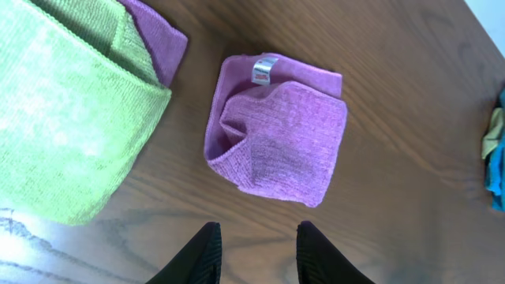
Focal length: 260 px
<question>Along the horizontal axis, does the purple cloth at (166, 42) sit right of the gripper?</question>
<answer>no</answer>
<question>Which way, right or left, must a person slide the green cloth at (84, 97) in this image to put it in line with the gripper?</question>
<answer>right</answer>
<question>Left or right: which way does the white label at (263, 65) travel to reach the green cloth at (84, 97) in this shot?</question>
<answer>left</answer>
